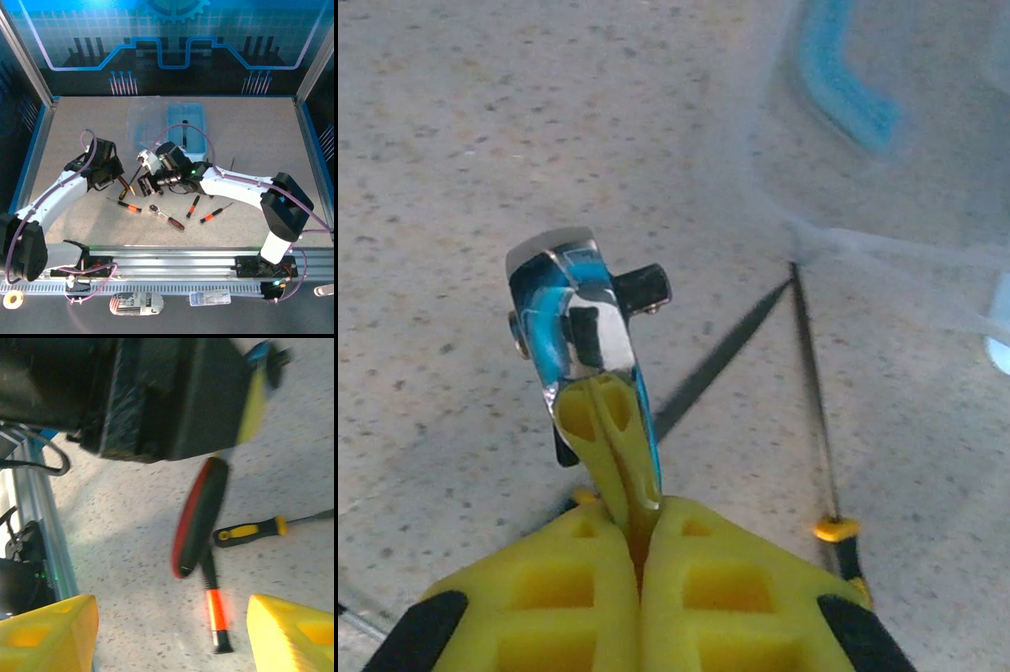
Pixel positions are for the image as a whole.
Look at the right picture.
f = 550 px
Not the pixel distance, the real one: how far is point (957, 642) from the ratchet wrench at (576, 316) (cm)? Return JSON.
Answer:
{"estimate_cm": 28.3}
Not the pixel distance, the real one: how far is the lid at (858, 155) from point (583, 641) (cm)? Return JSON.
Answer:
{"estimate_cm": 23.1}
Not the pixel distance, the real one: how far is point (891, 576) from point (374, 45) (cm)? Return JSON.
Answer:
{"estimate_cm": 28.9}
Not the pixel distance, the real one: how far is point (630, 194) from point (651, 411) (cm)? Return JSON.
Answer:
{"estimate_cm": 7.9}
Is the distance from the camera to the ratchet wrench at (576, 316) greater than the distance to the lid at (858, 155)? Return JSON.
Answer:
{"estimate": false}
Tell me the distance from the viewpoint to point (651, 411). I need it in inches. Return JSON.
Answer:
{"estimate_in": 8.0}
